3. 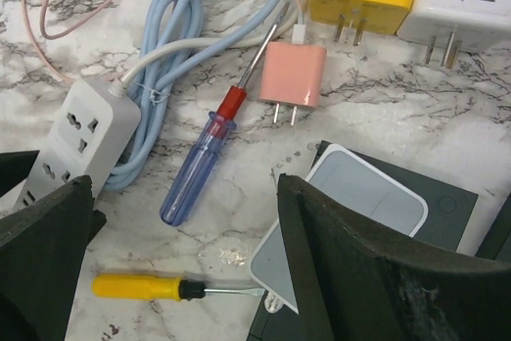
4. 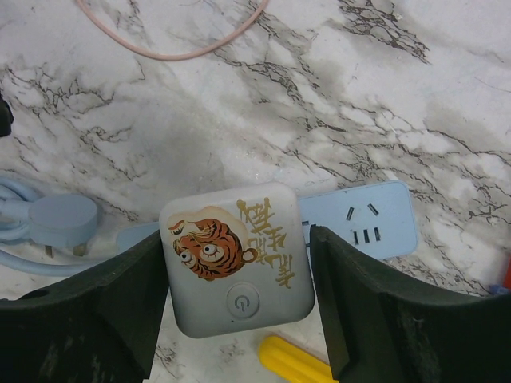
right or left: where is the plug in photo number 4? Left
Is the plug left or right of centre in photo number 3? Right
